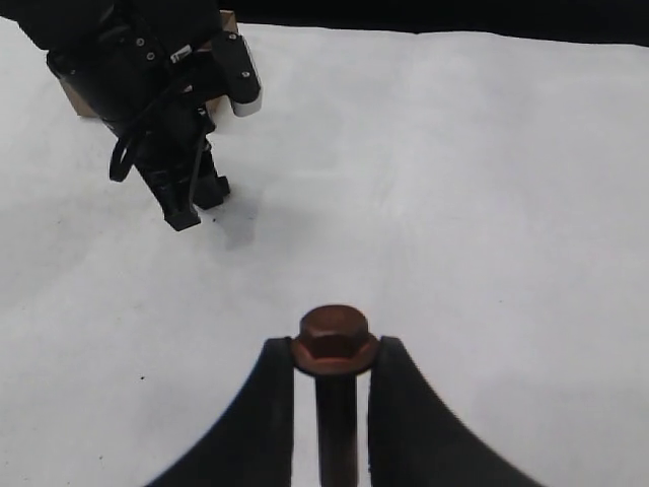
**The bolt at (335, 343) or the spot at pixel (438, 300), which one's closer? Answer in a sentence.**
The bolt at (335, 343) is in front.

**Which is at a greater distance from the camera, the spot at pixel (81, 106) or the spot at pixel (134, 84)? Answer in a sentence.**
The spot at pixel (81, 106) is the more distant one.

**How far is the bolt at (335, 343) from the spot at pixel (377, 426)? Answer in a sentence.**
I'd say 24 mm.

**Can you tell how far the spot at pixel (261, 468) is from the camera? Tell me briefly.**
Looks like 63 mm.

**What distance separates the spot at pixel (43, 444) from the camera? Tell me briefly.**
Somewhere near 349 mm.

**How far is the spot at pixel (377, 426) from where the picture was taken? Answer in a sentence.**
The camera is 83 mm from the spot at pixel (377, 426).

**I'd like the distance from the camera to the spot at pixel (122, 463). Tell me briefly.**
341 mm, roughly.

